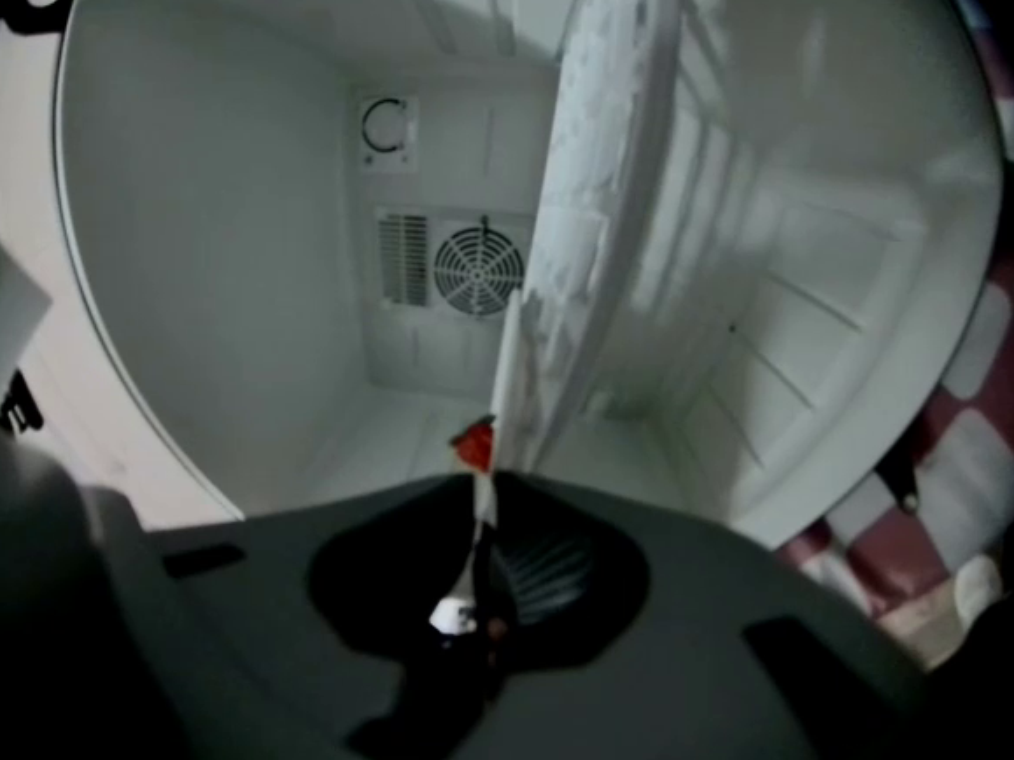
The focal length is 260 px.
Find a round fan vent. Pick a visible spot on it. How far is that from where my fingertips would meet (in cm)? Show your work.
Where the fingertips would meet: at (463, 473), depth ~ 10.7 cm
Round fan vent: at (480, 265), depth ~ 21.8 cm
Ahead = object depth - fingertip depth = 21.8 - 10.7 = 11.1 cm
Right of the fingertips ~ 0.8 cm
Down from the fingertips ~ -12.5 cm
Straight-line distance = sqrt(ahead**2 + right**2 + down**2) = sqrt(11.1**2 + 0.8**2 + (-12.5)**2) = 16.7 cm
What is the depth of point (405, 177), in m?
0.19
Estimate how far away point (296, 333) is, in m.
0.18
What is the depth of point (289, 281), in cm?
16.6
